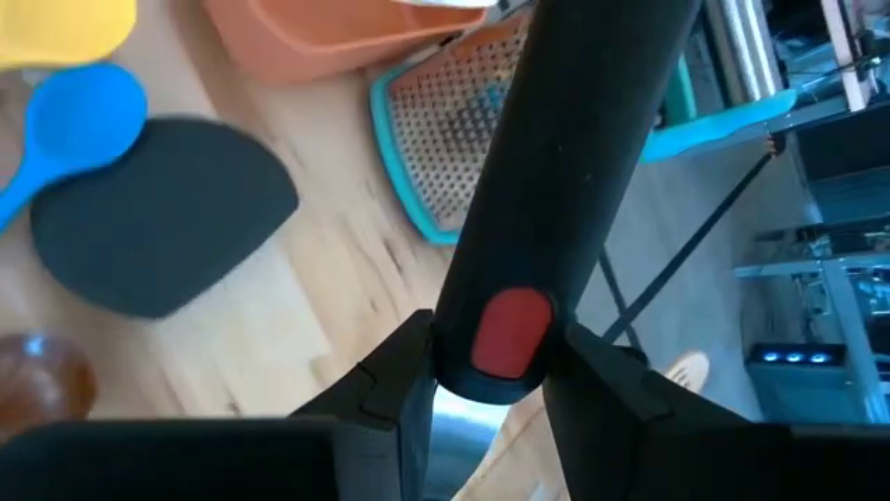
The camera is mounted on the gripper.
distance camera the dark handle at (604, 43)
(in cm)

7.0

Where do I need to move, side to side and up and down, to be pointing at the dark handle in cm?

right: 1.4, up: 6.1

How far is the round black turner from where the picture was taken in cm?

24.2

Give the two-axis move, ignoring depth, that centers the gripper on the grater at (437, 96). (in cm)

left: 1.7, up: 4.6

L/R offset to the blue spoon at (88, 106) from the tips in cm?

left: 19.9

7 centimeters forward along the gripper axis — would that still leave it short of the blue spoon? Return a boolean.

True

How far in the gripper's pointing direction does the grater at (437, 96) lie beyond the fingertips in cm?

24.2

